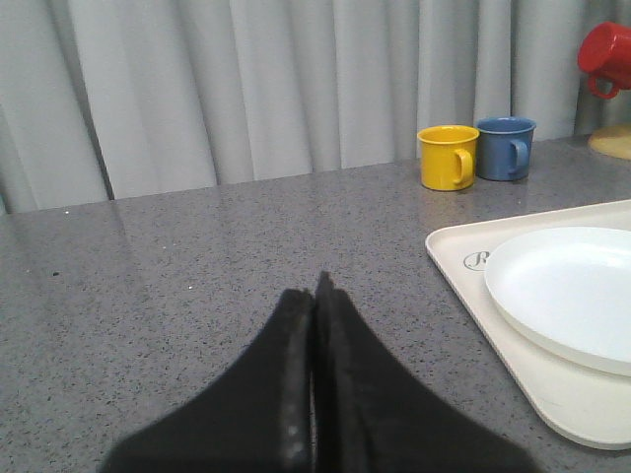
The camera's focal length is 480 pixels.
- What's the camera depth reading for the spot at pixel (544, 361)?
- 33.9 centimetres
- checking depth order, the spot at pixel (245, 306) or the spot at pixel (132, 405) nearer the camera?
- The spot at pixel (132, 405)
- Is the spot at pixel (54, 215) less than 40 centimetres from the camera? True or false?
- False
- ok so the spot at pixel (595, 105) and the spot at pixel (452, 338), which one is further away from the camera in this shot
- The spot at pixel (595, 105)
- Can you measure the spot at pixel (245, 306) to the spot at pixel (544, 361)?
- 24.4 centimetres
